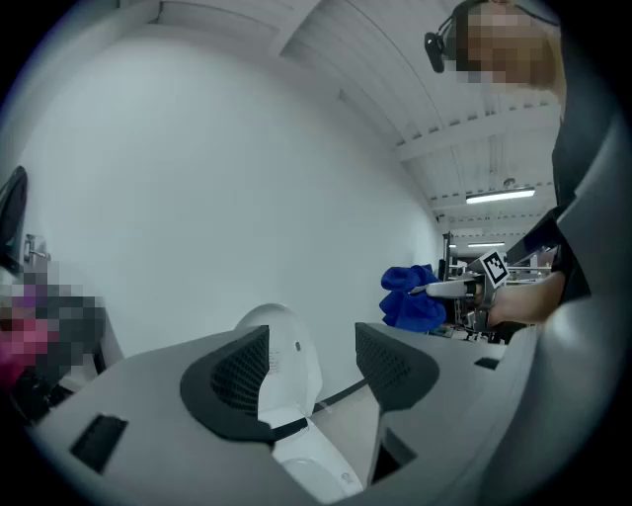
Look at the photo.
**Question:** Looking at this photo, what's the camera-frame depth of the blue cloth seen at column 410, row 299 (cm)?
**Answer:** Depth: 23.8cm.

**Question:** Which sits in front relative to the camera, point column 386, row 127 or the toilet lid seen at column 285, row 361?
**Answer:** The toilet lid seen at column 285, row 361 is closer.

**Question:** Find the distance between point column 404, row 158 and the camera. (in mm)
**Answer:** Estimated at 1346mm.

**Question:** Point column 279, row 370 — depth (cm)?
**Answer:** It's about 48.2cm away.

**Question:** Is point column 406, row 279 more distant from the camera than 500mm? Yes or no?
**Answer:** no

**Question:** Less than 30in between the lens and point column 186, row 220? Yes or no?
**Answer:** yes

